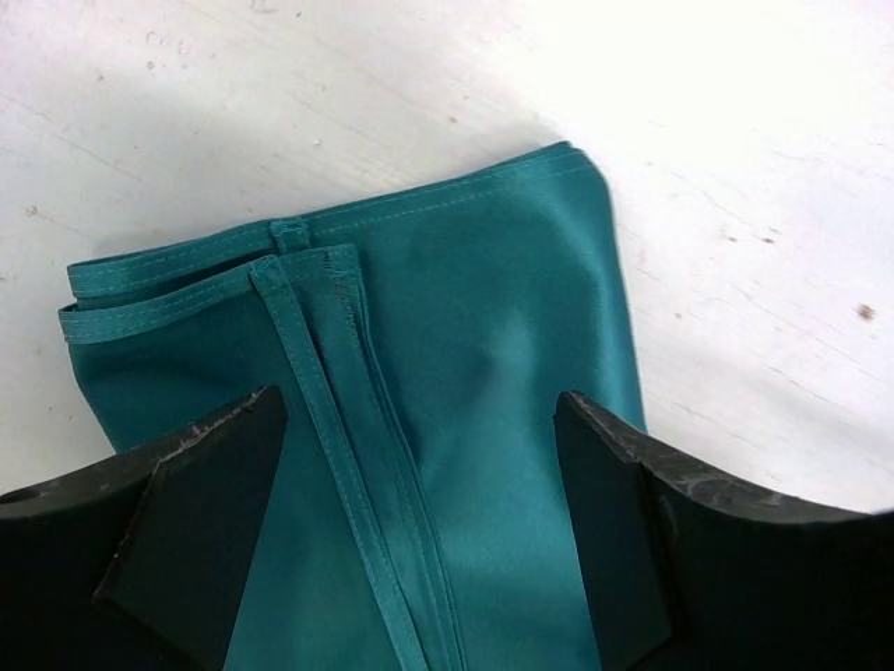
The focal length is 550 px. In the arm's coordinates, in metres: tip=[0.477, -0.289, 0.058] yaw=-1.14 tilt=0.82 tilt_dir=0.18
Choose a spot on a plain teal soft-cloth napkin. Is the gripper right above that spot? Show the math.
Plain teal soft-cloth napkin: at (421, 322)
Where the gripper would land: (395, 381)
Offset right in the image ~ 0.009 m
Offset up in the image ~ 0.019 m
Image right, in the arm's axes = (cos(yaw), sin(yaw)) = (cos(-1.14), sin(-1.14)) = (0.418, -0.909)
Image up, in the arm's axes = (-sin(yaw), cos(yaw)) = (0.909, 0.418)
Move = offset right * image right + offset up * image up = 0.009 * (0.418, -0.909) + 0.019 * (0.909, 0.418) = (0.021, 0.000) m
New position = tip + move = (0.477, -0.289) + (0.021, 0.000) = (0.498, -0.289) m
Length of the move = sqrt(0.021**2 + 0.000**2) = 0.021 m
Lined up (within 0.02 m)? 0.021 >= 0.02, so no
